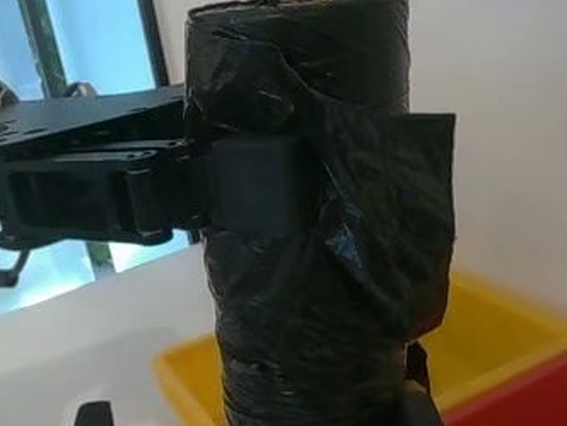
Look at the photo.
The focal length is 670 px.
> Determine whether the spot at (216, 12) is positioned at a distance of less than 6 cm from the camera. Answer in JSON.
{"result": false}
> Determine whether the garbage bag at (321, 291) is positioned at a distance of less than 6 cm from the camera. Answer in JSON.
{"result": false}
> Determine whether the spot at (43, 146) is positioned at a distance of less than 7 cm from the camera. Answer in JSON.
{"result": false}
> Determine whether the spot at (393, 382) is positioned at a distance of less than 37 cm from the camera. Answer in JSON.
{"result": true}
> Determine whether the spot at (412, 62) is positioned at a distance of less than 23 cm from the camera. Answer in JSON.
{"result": false}
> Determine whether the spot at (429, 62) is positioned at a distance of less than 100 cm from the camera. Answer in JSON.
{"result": true}
